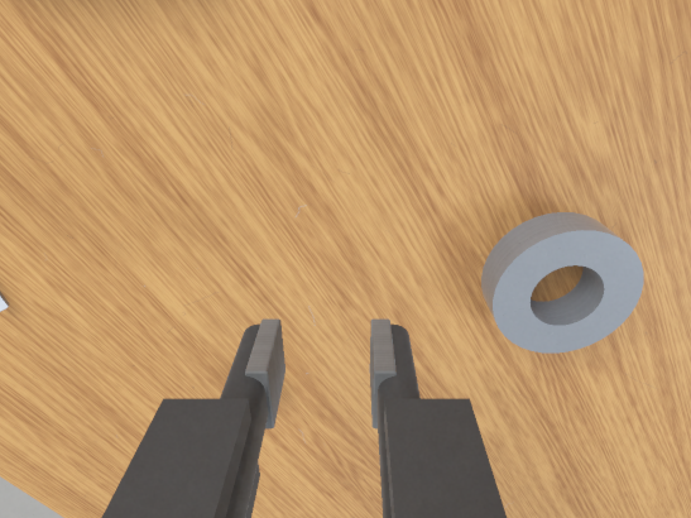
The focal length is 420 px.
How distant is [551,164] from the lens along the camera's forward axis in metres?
0.174

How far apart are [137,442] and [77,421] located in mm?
36

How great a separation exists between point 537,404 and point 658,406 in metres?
0.071

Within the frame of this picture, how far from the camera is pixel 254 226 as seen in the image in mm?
191

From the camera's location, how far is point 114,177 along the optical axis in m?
0.181

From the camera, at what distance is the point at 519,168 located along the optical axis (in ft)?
0.575

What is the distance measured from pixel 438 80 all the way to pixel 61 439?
0.965ft

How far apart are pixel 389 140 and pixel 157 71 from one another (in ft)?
0.308

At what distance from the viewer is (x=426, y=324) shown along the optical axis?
0.216 meters

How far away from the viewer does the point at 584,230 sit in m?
0.168

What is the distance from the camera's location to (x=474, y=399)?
243 mm

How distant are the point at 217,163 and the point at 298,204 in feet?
0.124

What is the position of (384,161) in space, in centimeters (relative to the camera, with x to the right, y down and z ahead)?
(1.7, -4.1, 17.5)

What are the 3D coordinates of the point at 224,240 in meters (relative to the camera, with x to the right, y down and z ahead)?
(-0.056, -0.009, 0.195)

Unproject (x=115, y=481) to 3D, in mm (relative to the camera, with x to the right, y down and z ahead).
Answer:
(-150, 145, 283)

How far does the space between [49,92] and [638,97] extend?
0.759 feet

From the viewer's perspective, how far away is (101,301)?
0.698 ft

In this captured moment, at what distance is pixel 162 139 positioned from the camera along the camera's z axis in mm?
172
